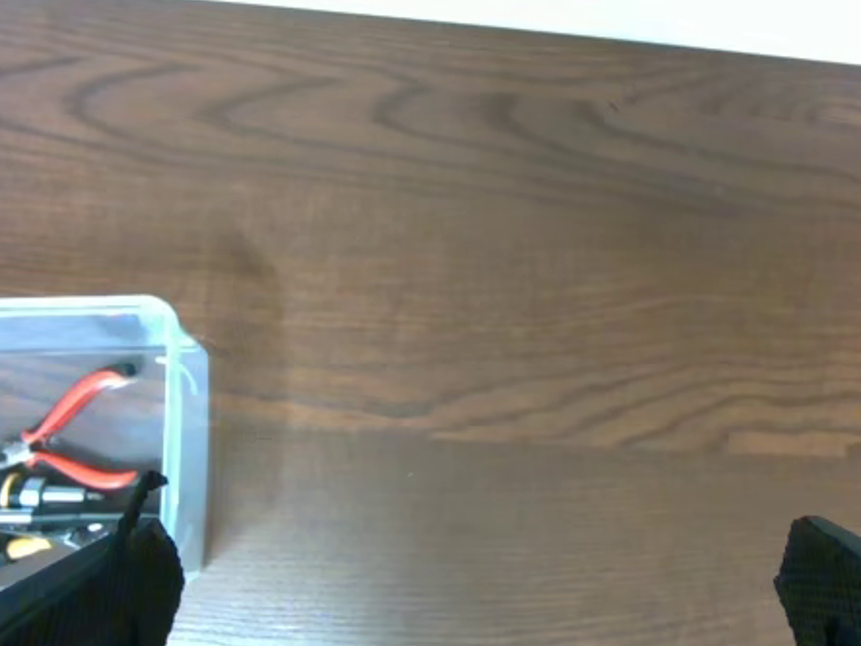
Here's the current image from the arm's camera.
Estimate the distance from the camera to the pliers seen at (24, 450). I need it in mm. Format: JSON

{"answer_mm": 421}

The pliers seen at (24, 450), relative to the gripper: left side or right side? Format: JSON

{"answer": "left"}

